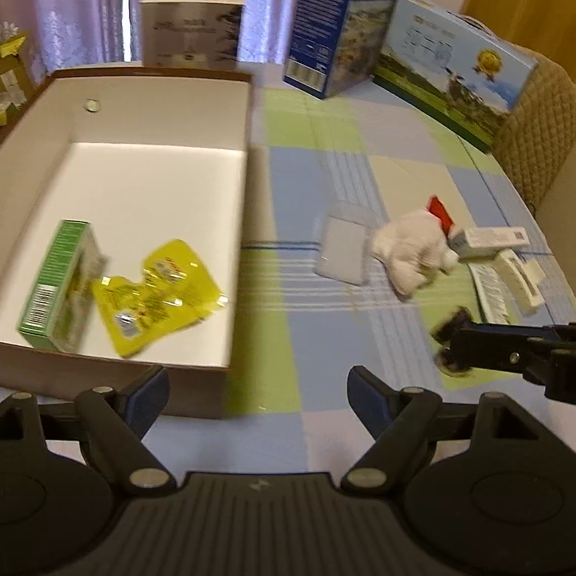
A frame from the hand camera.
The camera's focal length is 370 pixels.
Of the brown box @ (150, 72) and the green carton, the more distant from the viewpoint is the brown box.
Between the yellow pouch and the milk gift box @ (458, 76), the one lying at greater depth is the milk gift box.
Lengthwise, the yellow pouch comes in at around 10cm.
